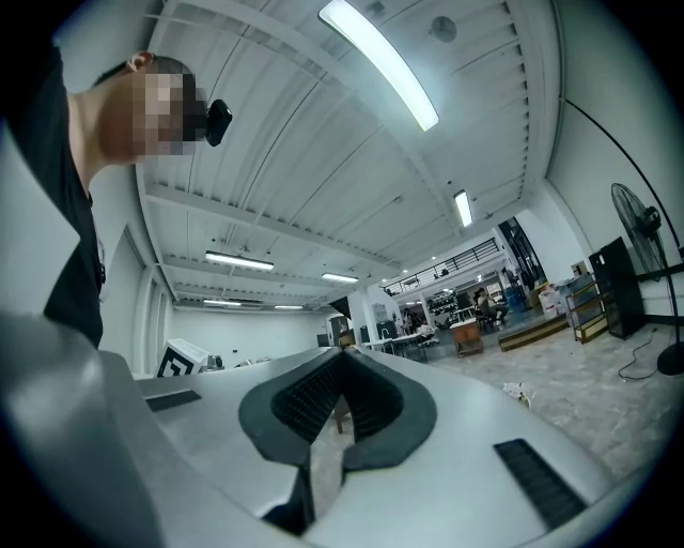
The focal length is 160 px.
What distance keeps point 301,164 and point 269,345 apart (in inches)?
237.39

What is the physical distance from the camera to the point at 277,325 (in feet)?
19.248

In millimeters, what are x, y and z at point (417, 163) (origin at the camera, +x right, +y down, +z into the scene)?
(900, -1290, 1654)

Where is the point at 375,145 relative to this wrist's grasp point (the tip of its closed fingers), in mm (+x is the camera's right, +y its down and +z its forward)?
(372, -1450, 1427)

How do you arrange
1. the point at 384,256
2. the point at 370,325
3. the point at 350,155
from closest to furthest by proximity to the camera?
the point at 350,155 < the point at 384,256 < the point at 370,325

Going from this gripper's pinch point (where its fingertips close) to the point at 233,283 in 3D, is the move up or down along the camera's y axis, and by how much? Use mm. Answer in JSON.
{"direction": "down", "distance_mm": 329}

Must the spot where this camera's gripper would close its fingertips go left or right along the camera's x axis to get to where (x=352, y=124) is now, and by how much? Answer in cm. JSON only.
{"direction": "right", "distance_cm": 9.8}

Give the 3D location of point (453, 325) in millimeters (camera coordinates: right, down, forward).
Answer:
(2713, 1377, 3404)

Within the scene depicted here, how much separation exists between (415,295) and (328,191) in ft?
19.885

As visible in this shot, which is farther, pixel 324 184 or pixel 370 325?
pixel 370 325

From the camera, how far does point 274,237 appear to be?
8.958 ft

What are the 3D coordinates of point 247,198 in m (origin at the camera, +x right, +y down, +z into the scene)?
(-1.272, -0.948, 1.871)

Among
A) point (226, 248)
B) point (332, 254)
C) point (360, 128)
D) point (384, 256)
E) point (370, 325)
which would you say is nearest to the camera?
point (360, 128)

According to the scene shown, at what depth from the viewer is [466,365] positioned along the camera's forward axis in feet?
8.278

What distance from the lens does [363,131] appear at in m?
1.370

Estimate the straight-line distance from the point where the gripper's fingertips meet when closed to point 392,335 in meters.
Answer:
5.271

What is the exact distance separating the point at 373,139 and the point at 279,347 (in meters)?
6.650

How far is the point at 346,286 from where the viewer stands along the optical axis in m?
5.765

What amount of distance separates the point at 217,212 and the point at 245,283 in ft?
9.938

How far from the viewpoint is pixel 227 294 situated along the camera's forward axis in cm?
458.7

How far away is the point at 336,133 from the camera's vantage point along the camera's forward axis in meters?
1.361

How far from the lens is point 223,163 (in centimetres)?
135.4

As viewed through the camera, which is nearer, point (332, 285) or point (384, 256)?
point (384, 256)

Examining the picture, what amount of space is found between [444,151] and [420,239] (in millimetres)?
2388

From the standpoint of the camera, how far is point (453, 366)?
274.5cm

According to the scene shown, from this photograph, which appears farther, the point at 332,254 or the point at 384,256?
the point at 384,256

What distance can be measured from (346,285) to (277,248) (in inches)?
122.11
